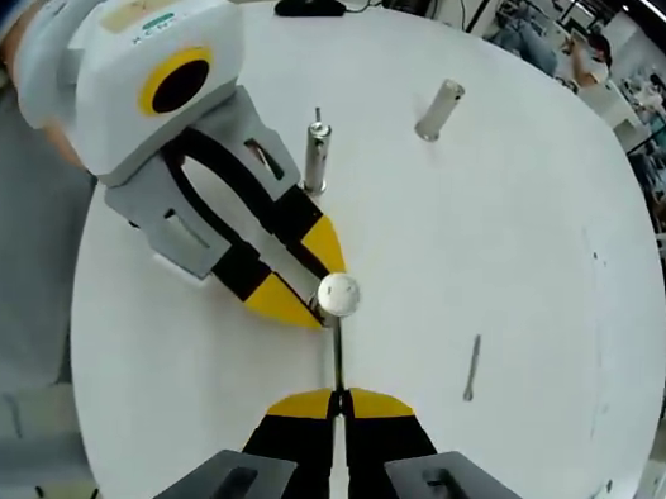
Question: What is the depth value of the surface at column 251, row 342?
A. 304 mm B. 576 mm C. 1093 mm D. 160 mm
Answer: D.

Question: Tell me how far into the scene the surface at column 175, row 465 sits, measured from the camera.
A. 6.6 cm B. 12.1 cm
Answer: B.

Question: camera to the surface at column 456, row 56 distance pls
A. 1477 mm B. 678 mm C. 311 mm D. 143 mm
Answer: C.

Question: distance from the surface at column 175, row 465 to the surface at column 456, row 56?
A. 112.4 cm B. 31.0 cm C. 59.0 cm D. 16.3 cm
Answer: C.

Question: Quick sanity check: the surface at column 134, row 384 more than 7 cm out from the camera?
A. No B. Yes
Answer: B.

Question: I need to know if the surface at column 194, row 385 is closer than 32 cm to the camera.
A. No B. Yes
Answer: B.

